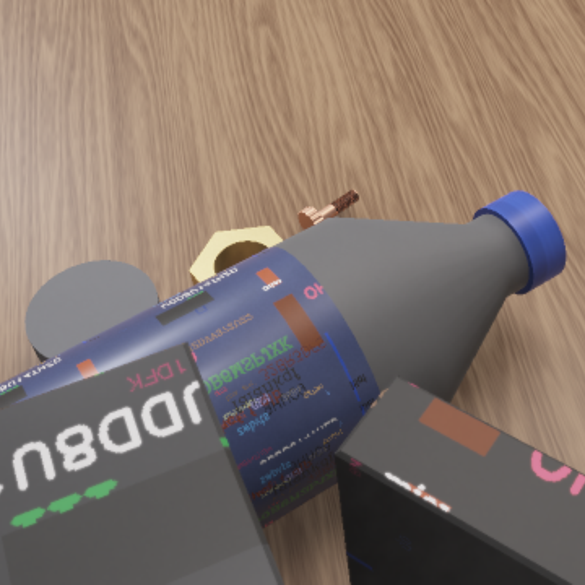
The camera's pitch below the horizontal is 50°.
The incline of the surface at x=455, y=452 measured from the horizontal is 0°.
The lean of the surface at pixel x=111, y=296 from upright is 90°.
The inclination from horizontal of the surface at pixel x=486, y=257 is 40°.
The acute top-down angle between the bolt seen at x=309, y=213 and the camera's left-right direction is 39°.
